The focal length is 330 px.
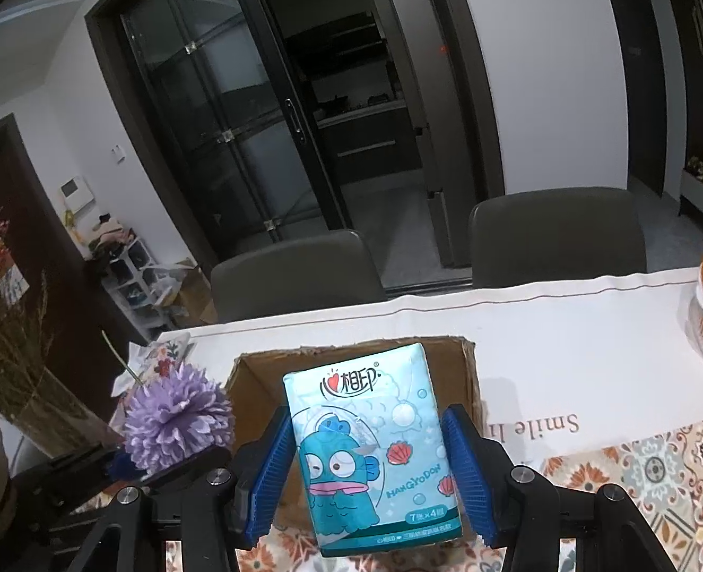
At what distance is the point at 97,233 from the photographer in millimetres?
1465

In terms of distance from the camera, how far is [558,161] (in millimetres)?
1045

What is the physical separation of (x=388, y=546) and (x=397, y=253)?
2.044 metres

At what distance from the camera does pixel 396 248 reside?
213.7 centimetres

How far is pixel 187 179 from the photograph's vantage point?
1.512m

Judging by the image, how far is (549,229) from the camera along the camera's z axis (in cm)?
49.9

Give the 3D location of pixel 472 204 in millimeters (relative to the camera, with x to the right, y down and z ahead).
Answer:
(588, -412, 1501)

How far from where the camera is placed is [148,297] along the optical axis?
1.629 m

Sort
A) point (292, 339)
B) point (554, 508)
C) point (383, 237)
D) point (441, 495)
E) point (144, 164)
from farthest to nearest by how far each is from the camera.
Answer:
point (383, 237), point (144, 164), point (292, 339), point (441, 495), point (554, 508)

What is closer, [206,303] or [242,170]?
[242,170]

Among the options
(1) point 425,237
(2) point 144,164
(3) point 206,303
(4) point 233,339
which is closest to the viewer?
(4) point 233,339

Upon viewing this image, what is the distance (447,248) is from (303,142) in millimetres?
931

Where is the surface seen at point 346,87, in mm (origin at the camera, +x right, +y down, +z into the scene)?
(-82, -2102, 3005)

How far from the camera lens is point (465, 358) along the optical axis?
0.252m

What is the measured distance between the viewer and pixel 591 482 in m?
0.225

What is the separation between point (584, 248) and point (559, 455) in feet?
1.278

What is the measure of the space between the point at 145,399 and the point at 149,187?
5.650 feet

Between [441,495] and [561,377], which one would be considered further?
[561,377]

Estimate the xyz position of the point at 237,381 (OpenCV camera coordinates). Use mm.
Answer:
(-119, 96, 313)

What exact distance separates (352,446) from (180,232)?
5.868ft

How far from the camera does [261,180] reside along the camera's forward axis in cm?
148.6

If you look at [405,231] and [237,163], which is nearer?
[237,163]

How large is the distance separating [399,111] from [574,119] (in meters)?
2.150
